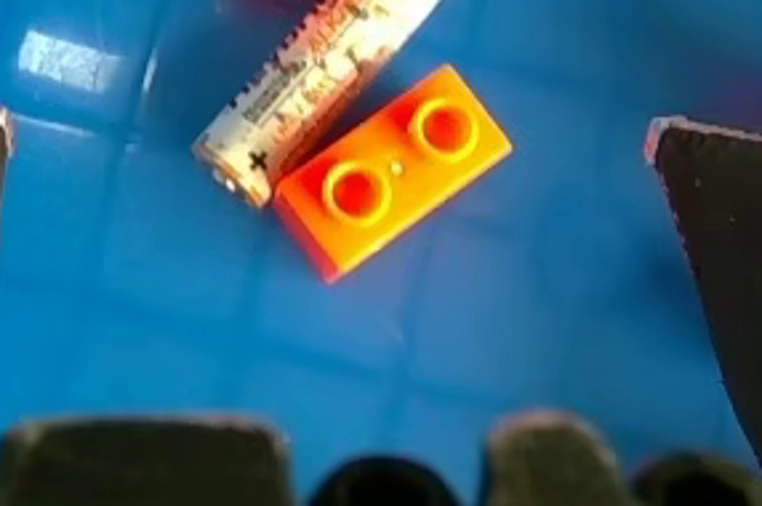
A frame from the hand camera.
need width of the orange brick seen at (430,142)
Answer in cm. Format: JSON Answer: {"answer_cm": 1.5}
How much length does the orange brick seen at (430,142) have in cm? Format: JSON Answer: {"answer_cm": 3.0}
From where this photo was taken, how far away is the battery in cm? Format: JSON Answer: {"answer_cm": 14.9}
